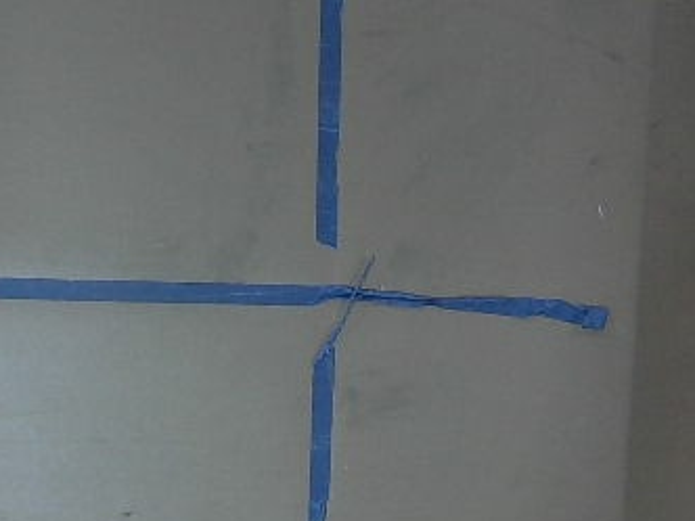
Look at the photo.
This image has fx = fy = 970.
### For this image, is pixel (124, 17) less than 30 cm away from the camera?
No.

### Distance of pixel (463, 440) from the lens? Report lengths in cm. Round it.
47 cm.

### How far is pixel (70, 137) from me, looking through this camera? Report lengths in cm. Round it.
45 cm.

### Does the gap between the lens and pixel (218, 147) exceed 22 cm?
Yes.

### Give me the depth of pixel (649, 287). Report lengths in cm. Round it.
46 cm.

### please estimate depth for pixel (507, 329)
Report lengths in cm. Round it.
46 cm.

### What distance separates pixel (382, 494) from the camera? Report lengths in cm. Round it.
47 cm.

